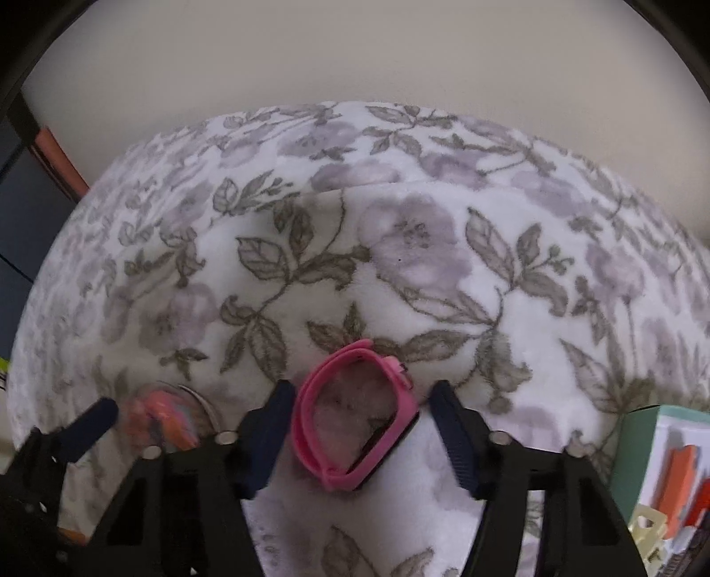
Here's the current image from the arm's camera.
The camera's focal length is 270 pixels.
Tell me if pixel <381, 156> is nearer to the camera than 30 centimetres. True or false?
True
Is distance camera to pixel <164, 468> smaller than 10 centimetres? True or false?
True
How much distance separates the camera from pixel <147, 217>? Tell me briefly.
Roughly 21 centimetres.
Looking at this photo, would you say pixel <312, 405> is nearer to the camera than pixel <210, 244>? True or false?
True
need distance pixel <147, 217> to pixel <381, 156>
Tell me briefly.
Looks like 25 centimetres.
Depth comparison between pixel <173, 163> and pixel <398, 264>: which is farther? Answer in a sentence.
It's pixel <173, 163>.
